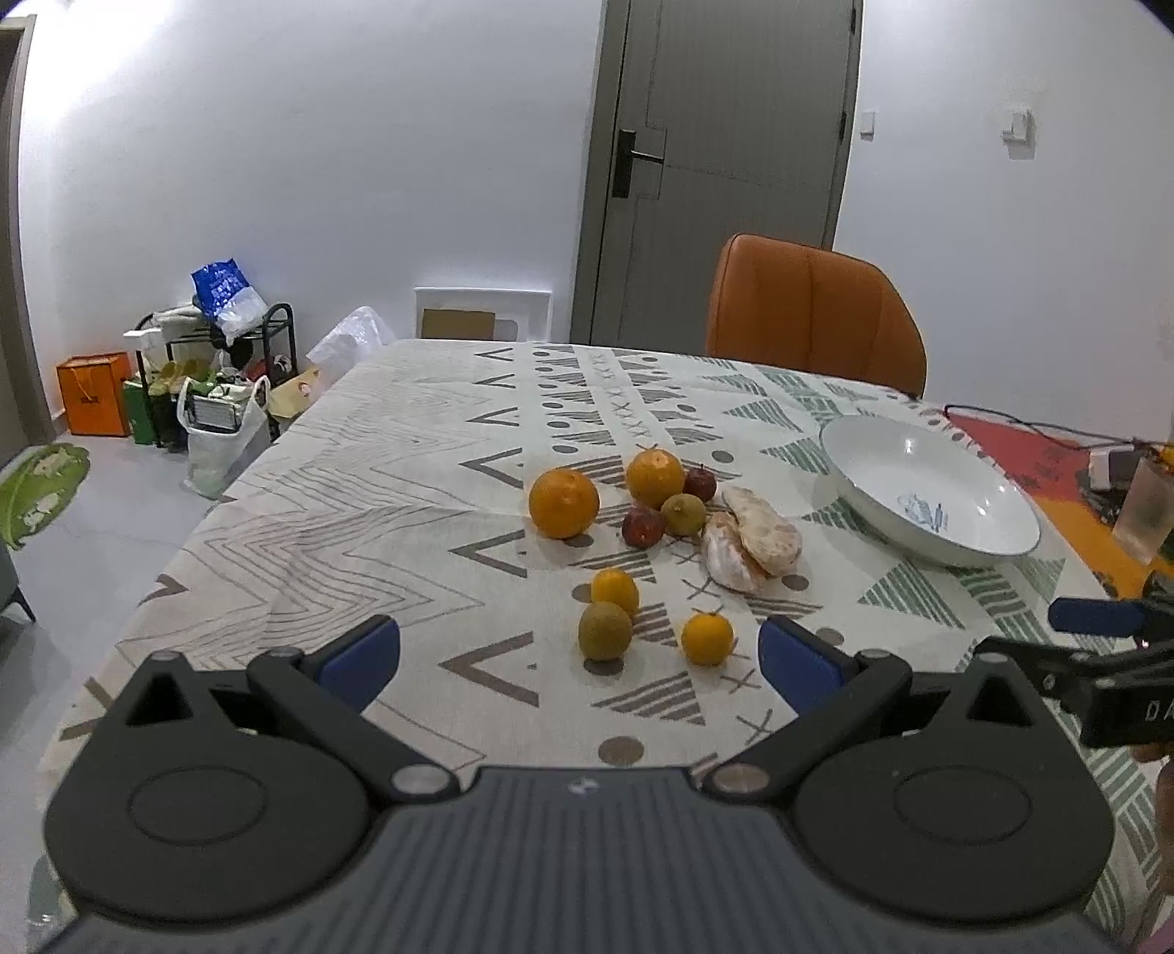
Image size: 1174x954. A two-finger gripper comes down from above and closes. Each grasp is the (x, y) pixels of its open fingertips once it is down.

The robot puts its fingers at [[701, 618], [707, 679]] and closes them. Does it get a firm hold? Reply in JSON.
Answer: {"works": true}

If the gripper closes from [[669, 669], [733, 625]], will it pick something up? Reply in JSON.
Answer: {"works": true}

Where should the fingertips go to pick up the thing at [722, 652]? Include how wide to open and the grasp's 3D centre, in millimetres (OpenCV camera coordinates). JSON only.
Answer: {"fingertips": [[657, 641], [748, 648]], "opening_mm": 46, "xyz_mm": [58, 74, 249]}

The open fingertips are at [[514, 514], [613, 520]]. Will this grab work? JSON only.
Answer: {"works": true}

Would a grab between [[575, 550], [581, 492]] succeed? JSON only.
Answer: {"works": true}

